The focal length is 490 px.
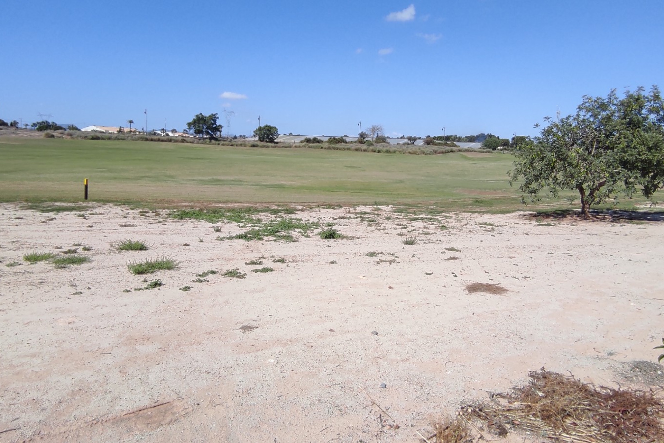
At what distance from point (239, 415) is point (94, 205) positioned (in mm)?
16570

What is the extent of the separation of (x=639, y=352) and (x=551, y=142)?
1499 centimetres

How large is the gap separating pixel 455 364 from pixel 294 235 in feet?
27.4

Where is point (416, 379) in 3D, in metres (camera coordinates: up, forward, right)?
(-1.69, 5.22, 0.90)

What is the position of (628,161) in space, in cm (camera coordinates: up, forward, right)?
(219, 1778, 1079)

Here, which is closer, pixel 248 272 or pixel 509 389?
pixel 509 389

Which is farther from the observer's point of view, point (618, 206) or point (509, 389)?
point (618, 206)

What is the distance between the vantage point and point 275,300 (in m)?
7.53

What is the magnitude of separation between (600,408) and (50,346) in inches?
229

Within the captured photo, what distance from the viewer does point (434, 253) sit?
11.6 meters

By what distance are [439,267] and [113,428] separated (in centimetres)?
722

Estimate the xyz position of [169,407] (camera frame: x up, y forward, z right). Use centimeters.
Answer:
(-173, 453, -151)

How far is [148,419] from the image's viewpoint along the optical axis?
4.34 metres

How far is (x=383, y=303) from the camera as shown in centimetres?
761

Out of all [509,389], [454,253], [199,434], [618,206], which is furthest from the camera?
[618,206]

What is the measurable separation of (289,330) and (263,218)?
10.9 m

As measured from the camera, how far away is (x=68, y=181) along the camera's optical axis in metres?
30.8

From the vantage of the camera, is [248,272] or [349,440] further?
[248,272]

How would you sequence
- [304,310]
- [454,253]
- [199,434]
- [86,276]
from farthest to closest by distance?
1. [454,253]
2. [86,276]
3. [304,310]
4. [199,434]

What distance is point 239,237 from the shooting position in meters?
12.7

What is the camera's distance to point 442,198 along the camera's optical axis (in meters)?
29.8

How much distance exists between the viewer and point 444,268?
32.8ft

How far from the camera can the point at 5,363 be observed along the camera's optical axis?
16.6ft
